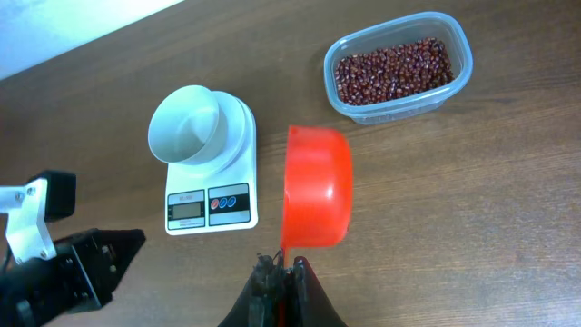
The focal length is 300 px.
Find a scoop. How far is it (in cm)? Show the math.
Location: (320, 167)
Opposite edges: (315, 246), (321, 128)
Size in pixels = √((321 − 315)² + (246 − 128)²) = 118 px
True size ≈ 4.1 cm
Distance from the camera = focal length × true size / size in pixels = 300 × 4.1 / 118 = 10.4 cm
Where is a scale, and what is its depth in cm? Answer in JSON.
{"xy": [211, 186], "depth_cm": 44.1}
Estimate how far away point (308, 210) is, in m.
0.09
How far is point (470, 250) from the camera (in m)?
0.32
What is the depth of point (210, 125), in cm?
45.2
